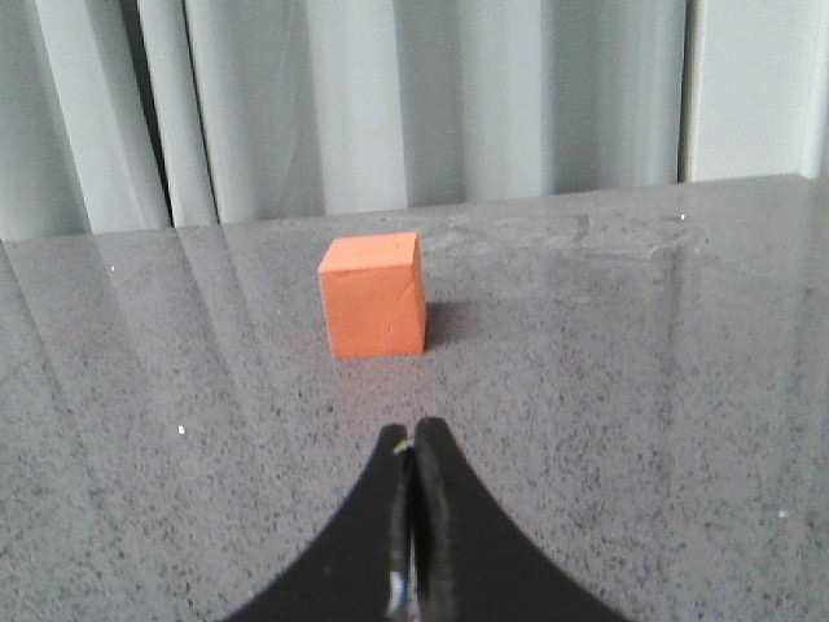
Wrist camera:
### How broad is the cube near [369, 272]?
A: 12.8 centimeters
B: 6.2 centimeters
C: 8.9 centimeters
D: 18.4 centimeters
B

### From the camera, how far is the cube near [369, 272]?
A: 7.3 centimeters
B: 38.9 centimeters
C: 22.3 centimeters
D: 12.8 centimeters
B

